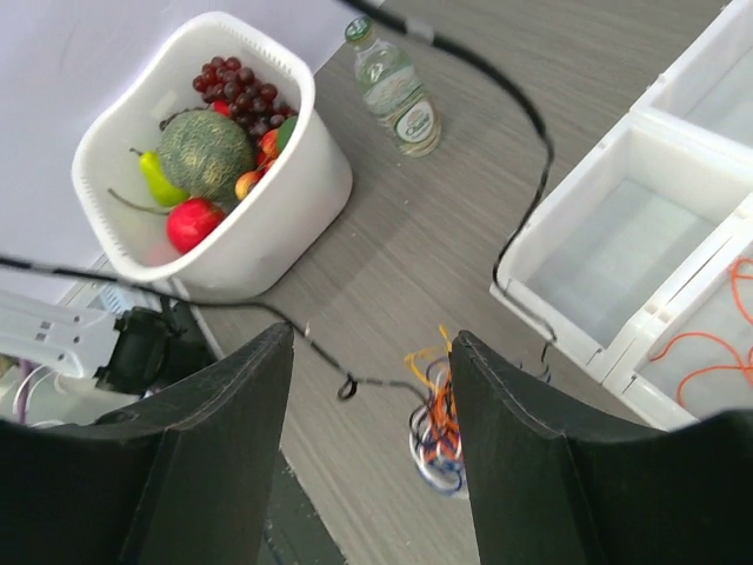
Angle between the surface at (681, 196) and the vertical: 2 deg
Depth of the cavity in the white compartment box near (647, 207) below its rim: 7.7 centimetres
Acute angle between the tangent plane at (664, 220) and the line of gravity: 89 deg
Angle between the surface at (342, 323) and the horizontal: 0 deg
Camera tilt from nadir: 33 deg
